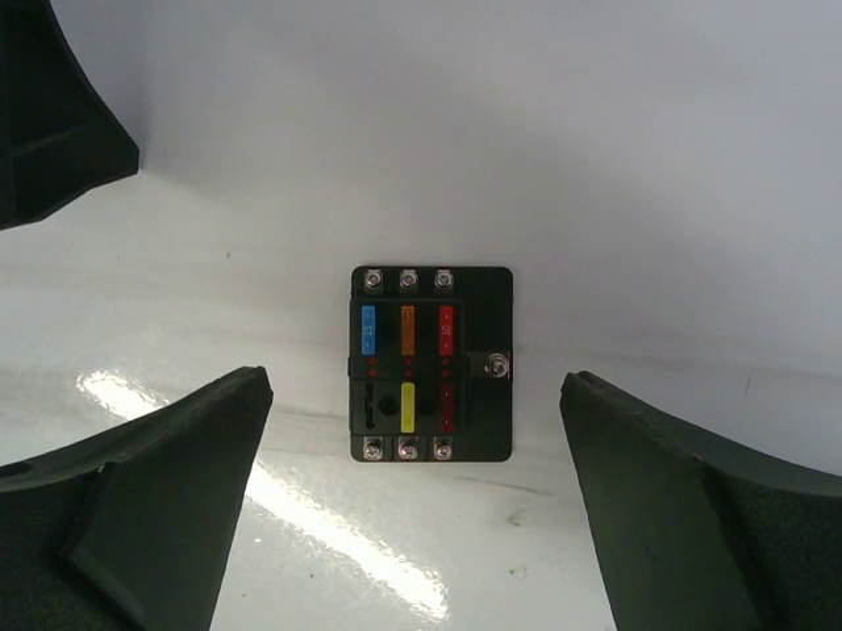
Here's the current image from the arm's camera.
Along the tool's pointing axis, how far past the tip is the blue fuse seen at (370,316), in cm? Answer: 4.6 cm
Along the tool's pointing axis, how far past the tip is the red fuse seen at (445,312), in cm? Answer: 4.8 cm
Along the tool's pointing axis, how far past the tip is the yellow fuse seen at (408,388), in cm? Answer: 2.6 cm
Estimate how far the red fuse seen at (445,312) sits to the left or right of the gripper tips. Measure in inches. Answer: right: 0.5 in
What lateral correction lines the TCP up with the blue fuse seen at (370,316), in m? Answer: left: 0.015 m
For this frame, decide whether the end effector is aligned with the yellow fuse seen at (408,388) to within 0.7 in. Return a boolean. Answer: false
